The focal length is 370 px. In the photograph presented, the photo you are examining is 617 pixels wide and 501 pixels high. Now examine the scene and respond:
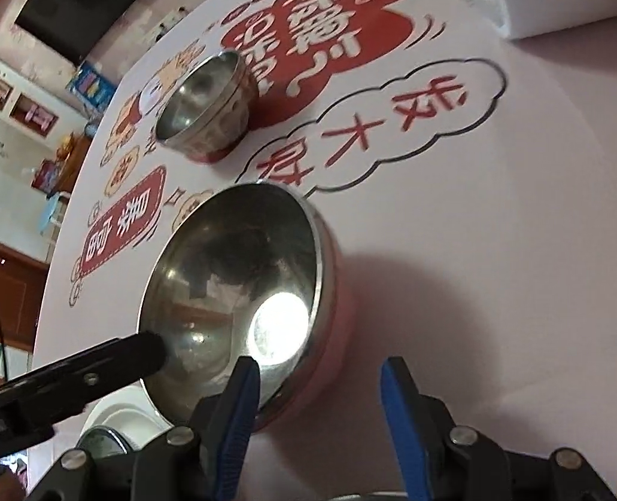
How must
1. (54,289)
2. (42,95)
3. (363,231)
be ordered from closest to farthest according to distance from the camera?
(363,231) < (54,289) < (42,95)

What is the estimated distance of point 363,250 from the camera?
20.2cm

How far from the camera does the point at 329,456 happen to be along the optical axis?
163mm

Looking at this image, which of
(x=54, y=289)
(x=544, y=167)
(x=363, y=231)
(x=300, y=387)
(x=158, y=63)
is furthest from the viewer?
(x=158, y=63)

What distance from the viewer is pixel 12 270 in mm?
2654

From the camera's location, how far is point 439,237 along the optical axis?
179 mm

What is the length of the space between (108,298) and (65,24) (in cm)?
230.1

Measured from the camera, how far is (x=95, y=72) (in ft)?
6.487

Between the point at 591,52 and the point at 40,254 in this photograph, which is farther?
the point at 40,254

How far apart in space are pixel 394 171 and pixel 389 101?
0.064 m

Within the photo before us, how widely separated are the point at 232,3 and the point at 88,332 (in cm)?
61.4

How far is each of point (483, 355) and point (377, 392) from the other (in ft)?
0.175

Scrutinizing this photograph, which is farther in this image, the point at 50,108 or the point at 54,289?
the point at 50,108

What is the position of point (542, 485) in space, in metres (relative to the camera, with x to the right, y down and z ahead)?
(0.053, 0.052, 0.057)

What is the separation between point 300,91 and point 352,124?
3.32 inches

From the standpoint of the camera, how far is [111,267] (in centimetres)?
38.5

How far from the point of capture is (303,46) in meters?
0.339

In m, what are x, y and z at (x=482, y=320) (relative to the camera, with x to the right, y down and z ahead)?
(0.078, 0.031, 0.151)

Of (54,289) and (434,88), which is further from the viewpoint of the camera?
(54,289)

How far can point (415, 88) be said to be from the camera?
0.230 meters

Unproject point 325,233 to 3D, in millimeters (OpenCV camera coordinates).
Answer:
(7, -6, 139)

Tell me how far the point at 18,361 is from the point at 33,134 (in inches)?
76.32

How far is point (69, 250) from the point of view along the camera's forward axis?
524mm
